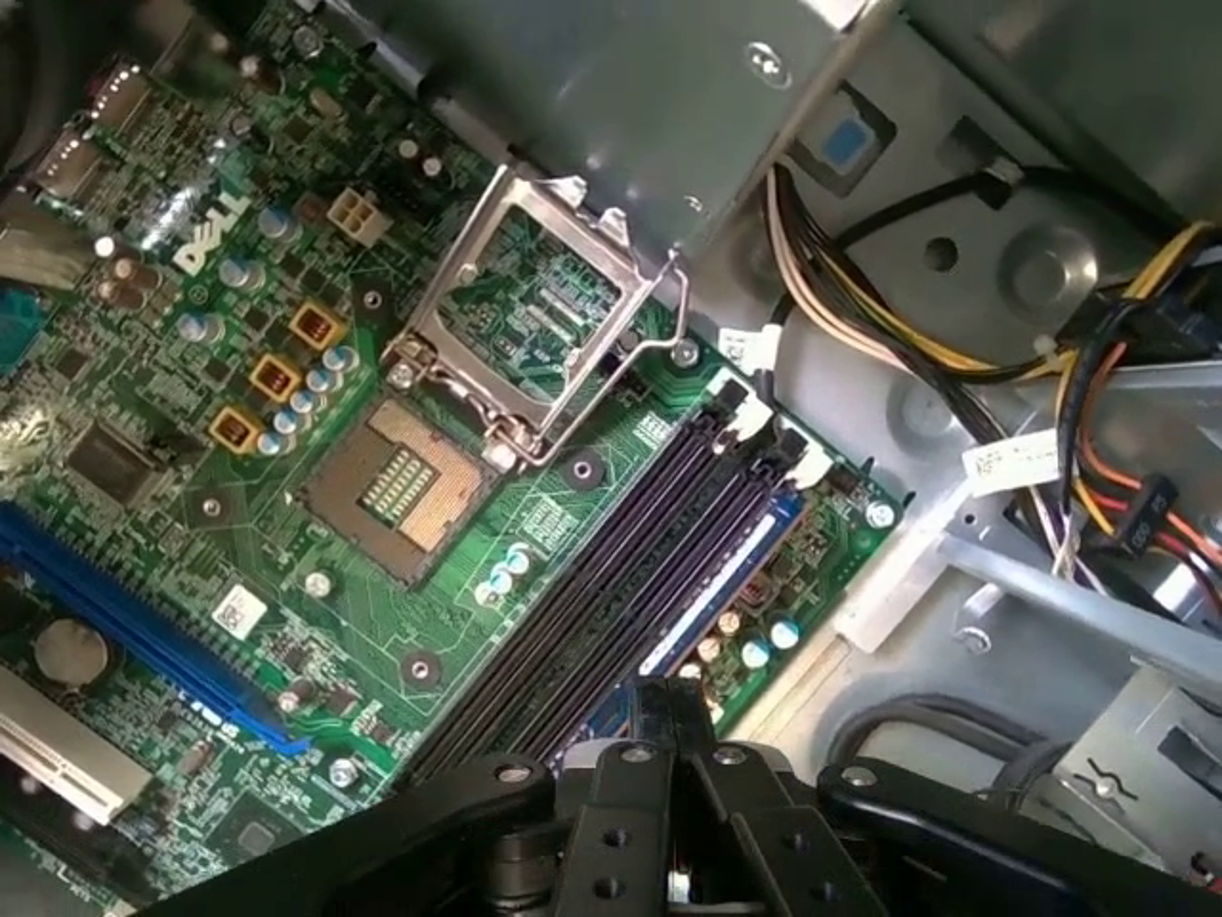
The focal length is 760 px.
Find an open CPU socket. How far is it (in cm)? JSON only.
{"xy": [413, 488], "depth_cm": 21.4}
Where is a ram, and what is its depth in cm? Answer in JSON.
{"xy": [716, 583], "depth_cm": 19.4}
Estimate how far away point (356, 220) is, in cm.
19.7
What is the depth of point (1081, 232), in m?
0.22
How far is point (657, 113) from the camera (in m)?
0.12
